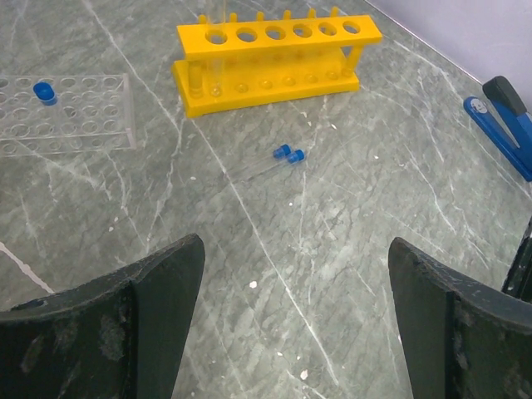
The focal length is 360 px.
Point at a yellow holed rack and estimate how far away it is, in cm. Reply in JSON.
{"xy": [285, 61], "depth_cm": 46.1}
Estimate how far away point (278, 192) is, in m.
0.401
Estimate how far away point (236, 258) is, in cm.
35.7
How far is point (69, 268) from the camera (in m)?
0.316
